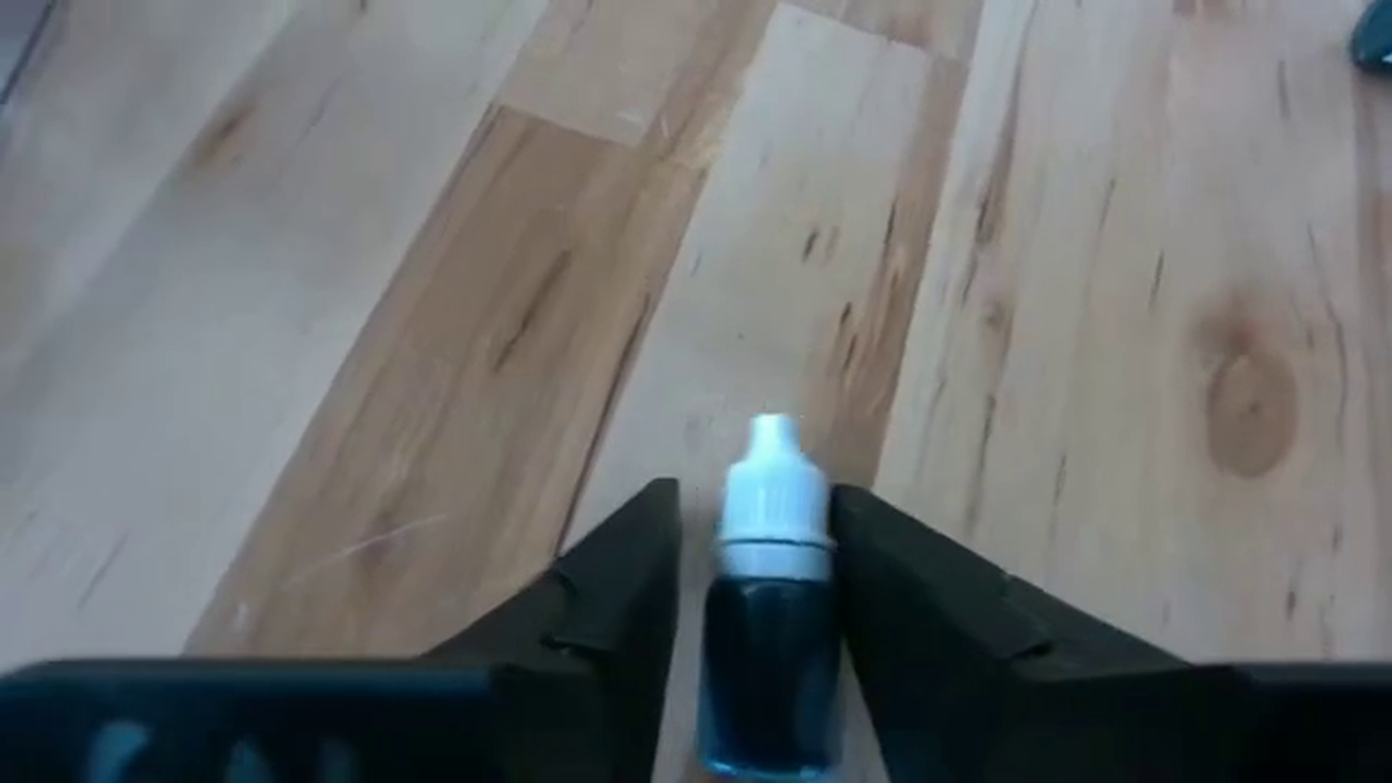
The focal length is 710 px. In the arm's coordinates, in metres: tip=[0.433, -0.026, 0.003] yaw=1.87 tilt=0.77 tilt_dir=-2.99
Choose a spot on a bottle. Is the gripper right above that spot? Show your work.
Bottle: at (771, 649)
Where the gripper would land: (766, 520)
Offset right in the image ≈ -0.004 m
Offset up in the image ≈ -0.020 m
Image right, in the arm's axes = (cos(yaw), sin(yaw)) = (cos(1.87), sin(1.87)) = (-0.295, 0.956)
Image up, in the arm's axes = (-sin(yaw), cos(yaw)) = (-0.956, -0.295)
Move = offset right × image right + offset up × image up = -0.004 × (-0.295, 0.956) + (-0.020) × (-0.956, -0.295) = (0.020, 0.002) m
Goal = tip + move = (0.433, -0.026) + (0.020, 0.002) = (0.453, -0.024) m
Length of the move = √(0.020² + 0.002²) = 0.02010 m
Lined up (within 0.02 m)? 0.02010 ≥ 0.02, so no
